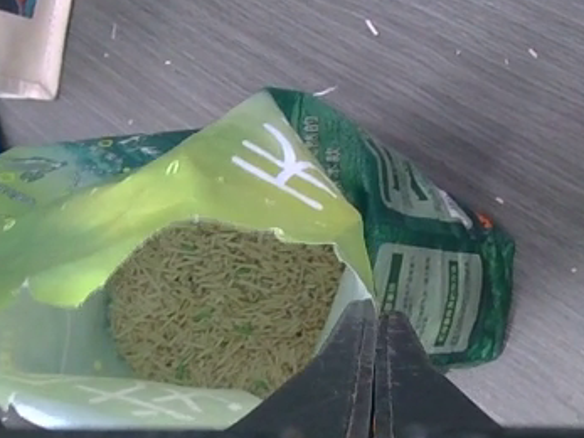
- Is point 568,56 located more distant from the camera compared to point 10,22?
- no
- distance from point 392,112 to point 581,405 in cm? A rough figure will do. Tell me briefly.
- It comes to 18 cm.
- Is the camera more than 10 cm away from point 461,327?
- yes
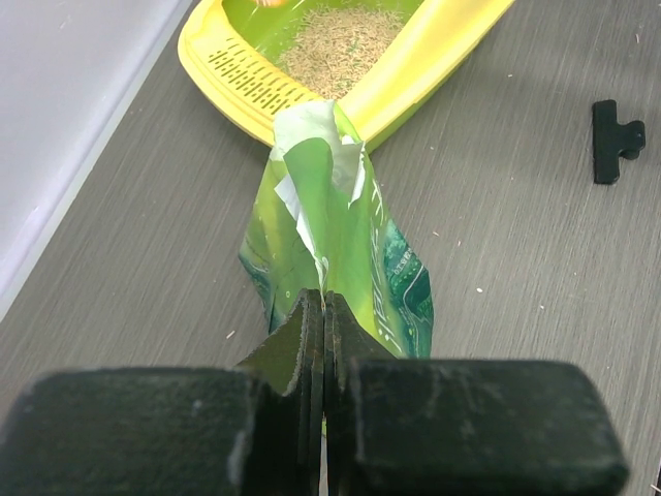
- Is point 399,249 located more distant from the camera compared to point 143,338?
- no
- distance from point 468,311 to point 208,355 in cm? A rough figure will do. Tell me briefly.
- It comes to 28 cm.
- Is the camera more than 70 cm away from point 468,311?
- no
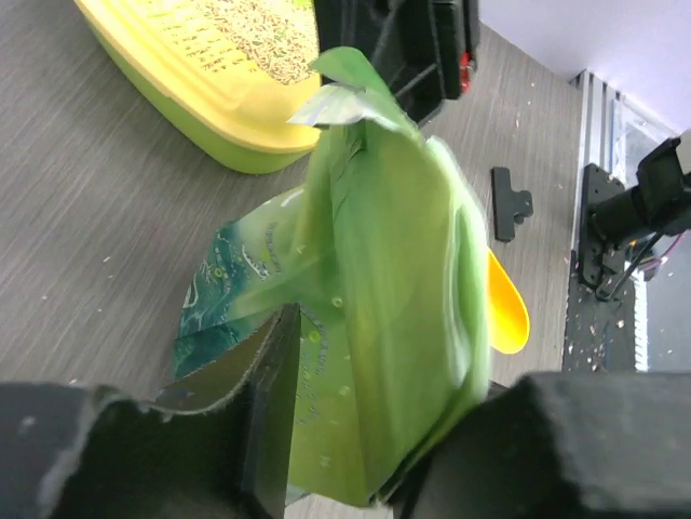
- Is point 648,56 located more distant from the camera compared to point 279,475?
- yes
- distance from point 4,349 to point 287,360 in cm? A rough figure will do. Tell me briefly.
- It comes to 27 cm.
- Is the camera more than 70 cm away from point 4,349?
- no
